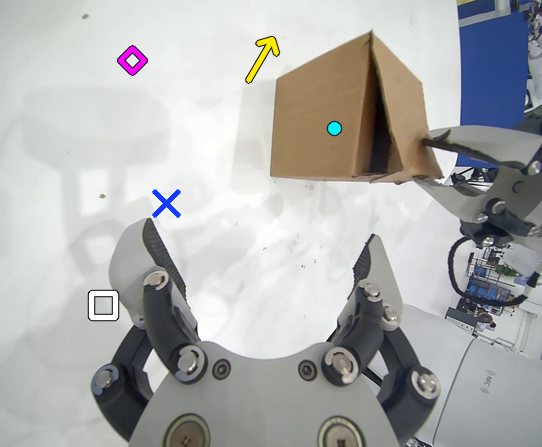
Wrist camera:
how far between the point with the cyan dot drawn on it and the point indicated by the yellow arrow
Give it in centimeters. about 10.1cm
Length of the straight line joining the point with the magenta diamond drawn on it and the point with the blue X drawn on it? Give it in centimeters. about 8.3cm
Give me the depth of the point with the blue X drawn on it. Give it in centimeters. about 13.5cm
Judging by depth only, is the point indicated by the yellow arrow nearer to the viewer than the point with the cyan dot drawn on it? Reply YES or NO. NO
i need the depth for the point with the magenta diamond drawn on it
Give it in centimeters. about 10.7cm
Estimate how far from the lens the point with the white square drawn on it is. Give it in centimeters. about 12.5cm
